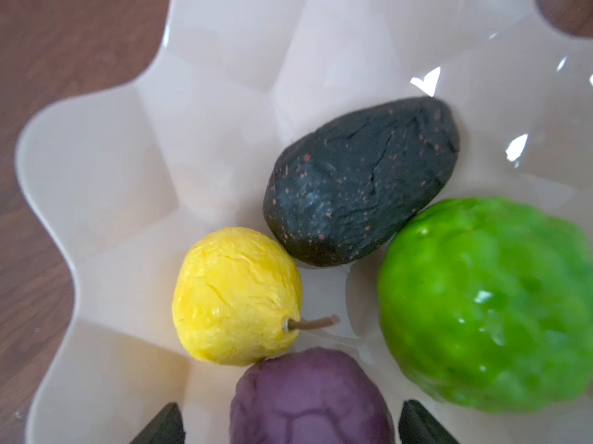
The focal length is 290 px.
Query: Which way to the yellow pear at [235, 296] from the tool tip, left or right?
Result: Left
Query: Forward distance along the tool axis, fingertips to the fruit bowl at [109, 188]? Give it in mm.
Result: 54 mm
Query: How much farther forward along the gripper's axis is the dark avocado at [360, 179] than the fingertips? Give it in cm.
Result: 4 cm
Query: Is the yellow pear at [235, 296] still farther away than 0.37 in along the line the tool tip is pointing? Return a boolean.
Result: True
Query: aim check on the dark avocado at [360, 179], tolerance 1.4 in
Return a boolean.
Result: False
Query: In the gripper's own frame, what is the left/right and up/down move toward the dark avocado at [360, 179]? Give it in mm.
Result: Right by 26 mm, up by 62 mm
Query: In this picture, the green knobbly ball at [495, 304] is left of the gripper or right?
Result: Right
